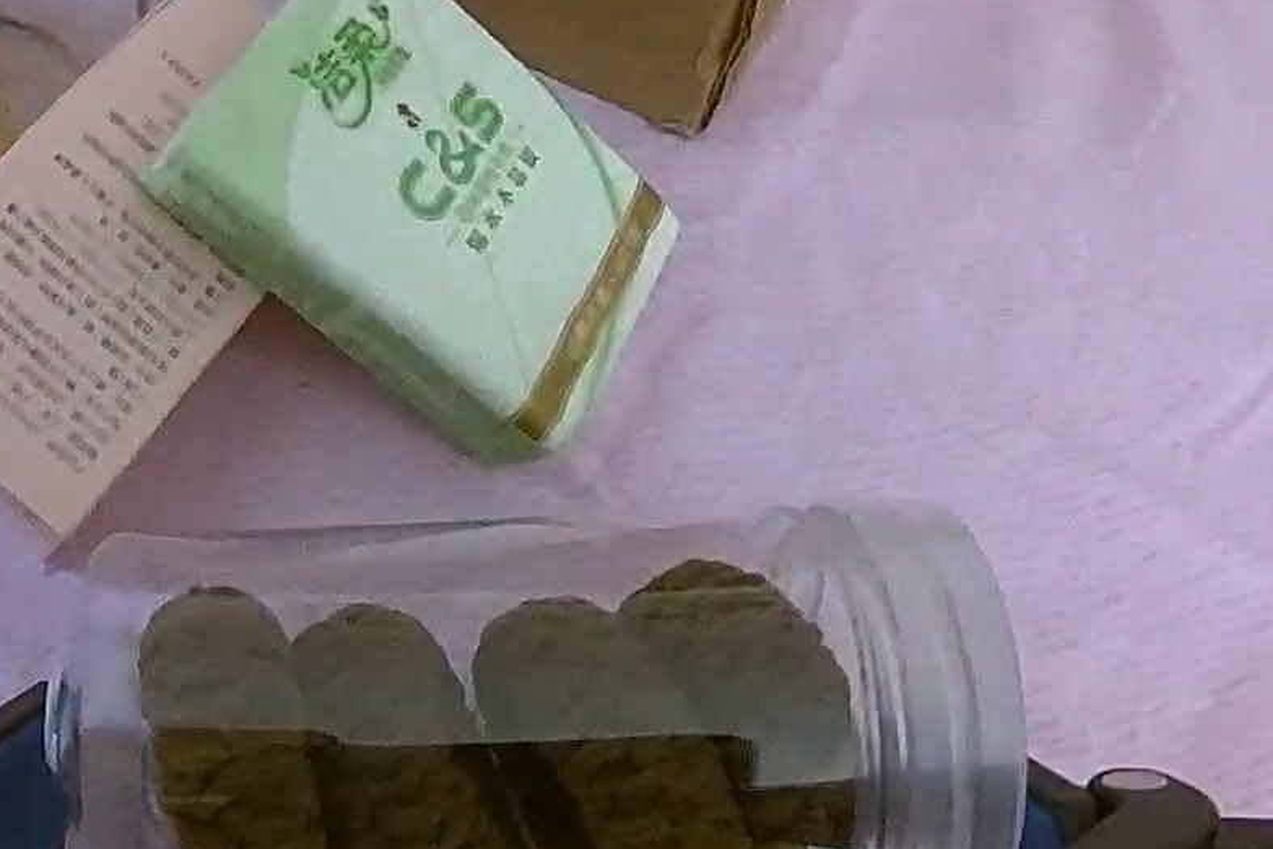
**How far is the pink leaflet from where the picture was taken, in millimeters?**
139 millimetres.

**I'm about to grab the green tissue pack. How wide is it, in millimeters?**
61 millimetres.

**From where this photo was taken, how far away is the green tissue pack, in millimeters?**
145 millimetres.

